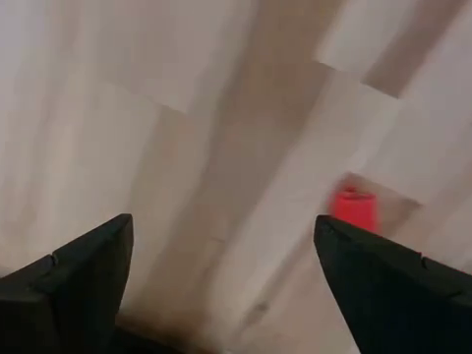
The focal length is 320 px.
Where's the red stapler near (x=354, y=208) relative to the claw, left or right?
right
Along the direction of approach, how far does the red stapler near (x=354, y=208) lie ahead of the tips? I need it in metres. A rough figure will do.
roughly 0.06 m
